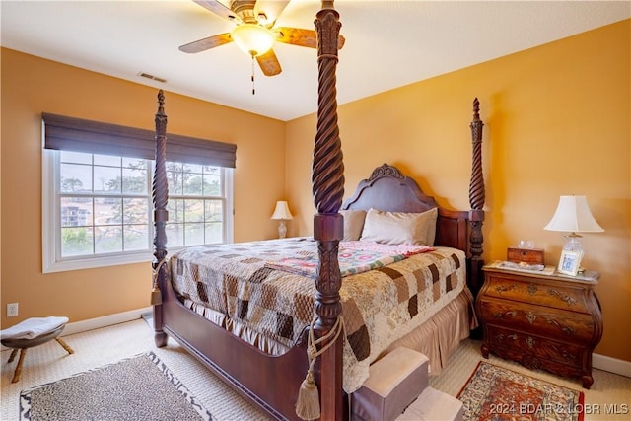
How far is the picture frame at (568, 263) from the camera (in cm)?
213.5
